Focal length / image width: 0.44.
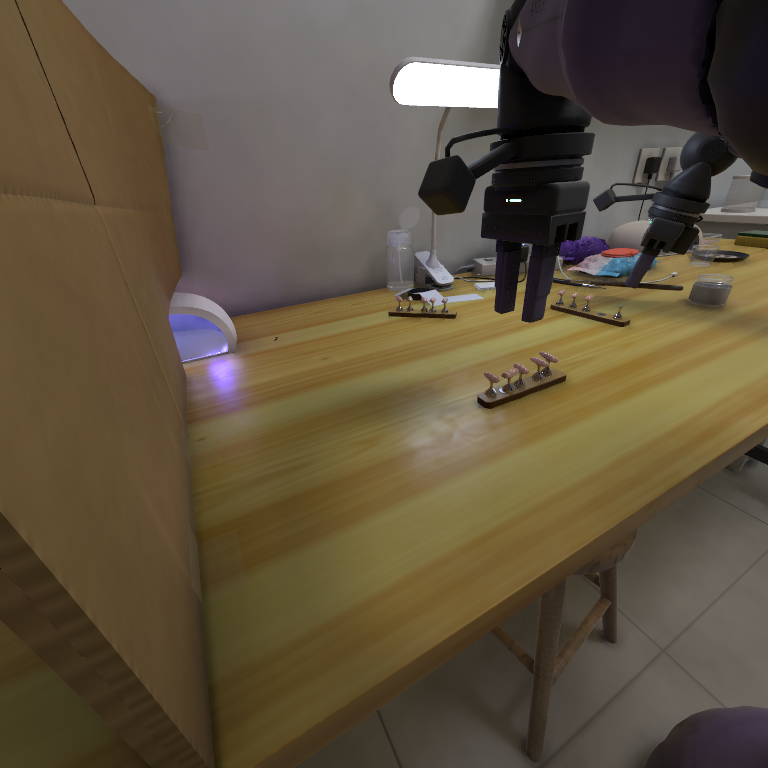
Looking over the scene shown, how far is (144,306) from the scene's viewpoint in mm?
311

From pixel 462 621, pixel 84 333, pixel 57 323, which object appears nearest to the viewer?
pixel 57 323

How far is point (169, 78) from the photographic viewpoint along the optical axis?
50.2cm

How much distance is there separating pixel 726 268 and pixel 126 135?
1069 mm

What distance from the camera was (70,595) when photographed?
8.3 centimetres

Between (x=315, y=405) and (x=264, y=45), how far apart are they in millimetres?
559

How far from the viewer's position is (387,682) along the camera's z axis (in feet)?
0.547

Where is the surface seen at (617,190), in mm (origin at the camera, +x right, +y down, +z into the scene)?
(655, -543, 1011)

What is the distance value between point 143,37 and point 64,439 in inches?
25.31

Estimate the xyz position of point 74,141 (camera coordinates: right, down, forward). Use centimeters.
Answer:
(-20.2, -15.8, 23.5)

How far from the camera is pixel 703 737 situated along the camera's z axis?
0.537 meters

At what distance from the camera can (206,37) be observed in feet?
1.649

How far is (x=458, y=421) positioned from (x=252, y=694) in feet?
0.787

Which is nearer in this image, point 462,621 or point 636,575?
point 462,621

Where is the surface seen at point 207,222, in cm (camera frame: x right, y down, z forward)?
(-28.9, -26.5, 59.1)

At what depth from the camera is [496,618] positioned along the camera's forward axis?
0.198m

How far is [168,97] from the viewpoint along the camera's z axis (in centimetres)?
50.9

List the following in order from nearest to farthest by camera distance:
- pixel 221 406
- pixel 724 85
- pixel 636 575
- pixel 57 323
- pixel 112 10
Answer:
pixel 724 85
pixel 57 323
pixel 221 406
pixel 112 10
pixel 636 575

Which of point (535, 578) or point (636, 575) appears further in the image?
point (636, 575)

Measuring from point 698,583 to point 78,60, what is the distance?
144.6 centimetres

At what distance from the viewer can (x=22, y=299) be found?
4.05 inches

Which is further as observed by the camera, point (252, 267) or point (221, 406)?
point (252, 267)

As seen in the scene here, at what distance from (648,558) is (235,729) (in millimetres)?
1196
